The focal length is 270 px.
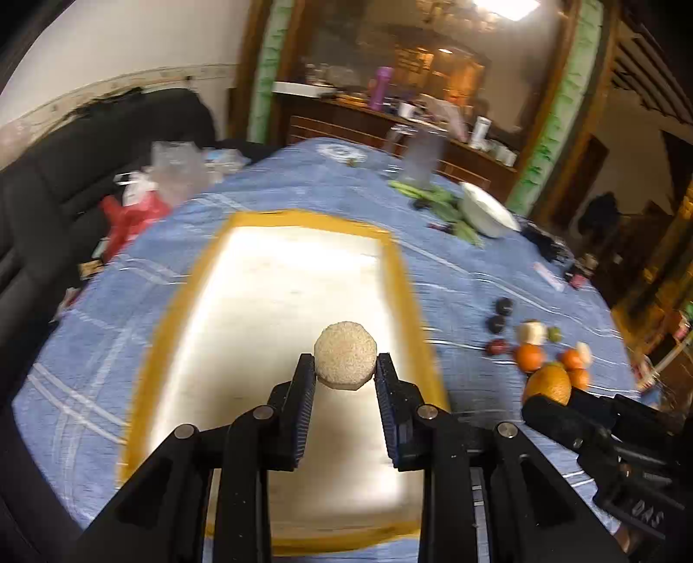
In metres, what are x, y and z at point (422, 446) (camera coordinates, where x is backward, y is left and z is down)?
(-0.066, -0.023, 0.045)

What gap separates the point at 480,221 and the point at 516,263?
0.356 ft

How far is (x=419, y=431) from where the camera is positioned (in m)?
0.071

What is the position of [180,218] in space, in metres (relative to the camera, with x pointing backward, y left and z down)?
(-0.278, 0.205, -0.091)

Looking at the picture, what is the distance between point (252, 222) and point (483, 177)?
114.4cm

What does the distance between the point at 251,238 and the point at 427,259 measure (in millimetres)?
224

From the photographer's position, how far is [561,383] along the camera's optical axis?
10.4 cm

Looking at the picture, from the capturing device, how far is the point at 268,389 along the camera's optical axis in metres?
0.183

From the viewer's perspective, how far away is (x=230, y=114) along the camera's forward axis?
1.193m

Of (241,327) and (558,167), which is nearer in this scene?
(241,327)

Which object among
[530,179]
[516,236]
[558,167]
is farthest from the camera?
[530,179]

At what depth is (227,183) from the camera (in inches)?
14.10

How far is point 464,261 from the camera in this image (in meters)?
0.369

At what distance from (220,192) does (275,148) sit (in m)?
0.962

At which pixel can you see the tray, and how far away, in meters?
(264, 221), 0.284 meters

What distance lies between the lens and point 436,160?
0.478 metres

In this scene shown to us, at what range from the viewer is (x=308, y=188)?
1.320ft

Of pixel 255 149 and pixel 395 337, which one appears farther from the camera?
pixel 255 149
